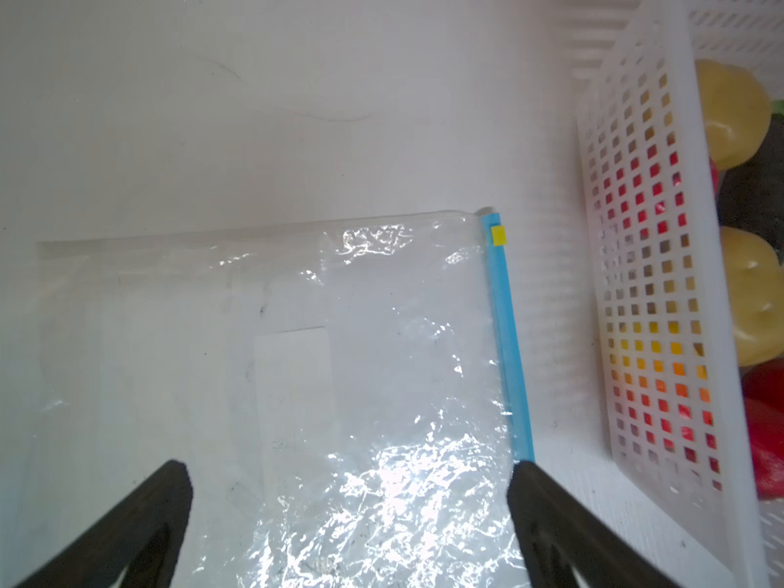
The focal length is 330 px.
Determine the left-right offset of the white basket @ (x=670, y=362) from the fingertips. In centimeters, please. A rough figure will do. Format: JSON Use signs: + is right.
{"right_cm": 19}
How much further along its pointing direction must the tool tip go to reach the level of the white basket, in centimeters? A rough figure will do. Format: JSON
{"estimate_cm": 9}
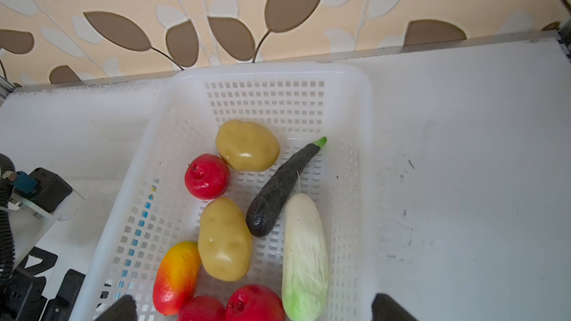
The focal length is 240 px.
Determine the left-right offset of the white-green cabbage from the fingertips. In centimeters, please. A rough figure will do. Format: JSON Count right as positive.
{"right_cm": 5}
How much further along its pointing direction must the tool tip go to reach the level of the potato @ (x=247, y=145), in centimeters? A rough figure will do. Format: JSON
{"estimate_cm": 24}
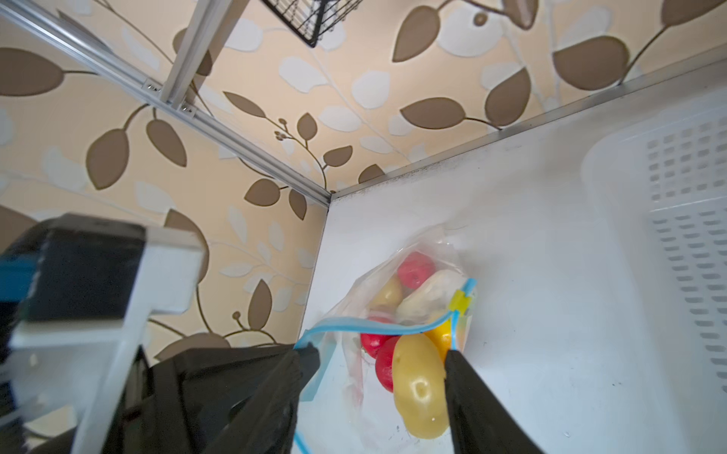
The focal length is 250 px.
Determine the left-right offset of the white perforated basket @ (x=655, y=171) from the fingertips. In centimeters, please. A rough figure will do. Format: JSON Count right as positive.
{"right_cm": 28}
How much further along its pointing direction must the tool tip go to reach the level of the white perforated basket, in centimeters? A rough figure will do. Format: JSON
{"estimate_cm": 18}
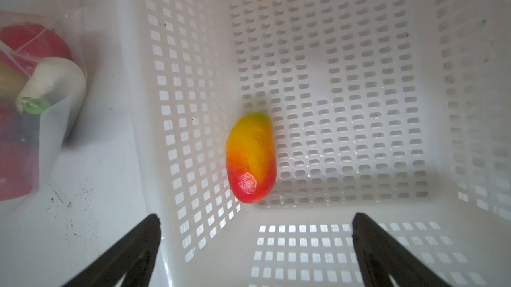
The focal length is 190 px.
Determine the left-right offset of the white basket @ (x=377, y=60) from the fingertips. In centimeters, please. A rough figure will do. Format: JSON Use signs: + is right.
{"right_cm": 12}
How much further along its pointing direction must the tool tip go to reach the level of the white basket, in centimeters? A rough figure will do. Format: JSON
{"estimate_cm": 13}
